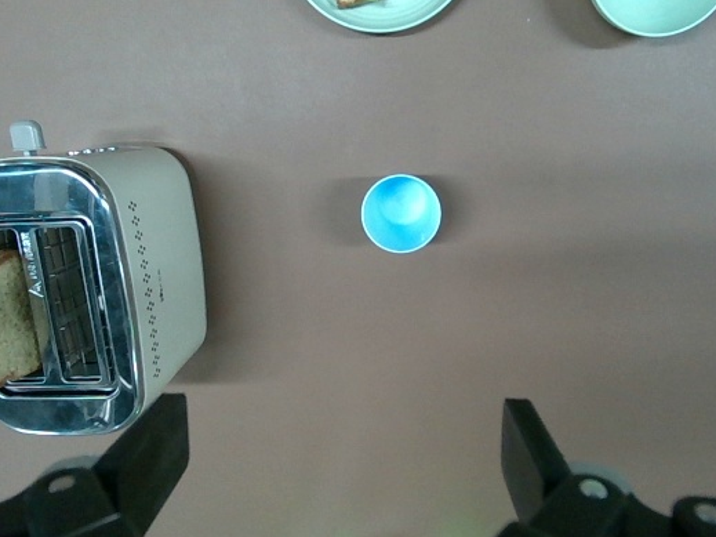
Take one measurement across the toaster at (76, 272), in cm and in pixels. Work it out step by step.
Real size: about 24.9 cm
Edges: (61, 155), (98, 433)
Size in pixels = sqrt((98 - 61)^2 + (433 - 155)^2) = 280 px
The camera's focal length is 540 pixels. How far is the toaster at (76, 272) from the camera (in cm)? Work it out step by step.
Depth = focal length * real size / size in pixels = 540 * 24.9 / 280 = 48.0 cm
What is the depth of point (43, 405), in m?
0.475
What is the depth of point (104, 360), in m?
0.472
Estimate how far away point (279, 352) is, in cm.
64.6
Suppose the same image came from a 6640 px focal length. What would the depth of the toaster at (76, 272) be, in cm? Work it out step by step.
Depth = focal length * real size / size in pixels = 6640 * 24.9 / 280 = 590.5 cm
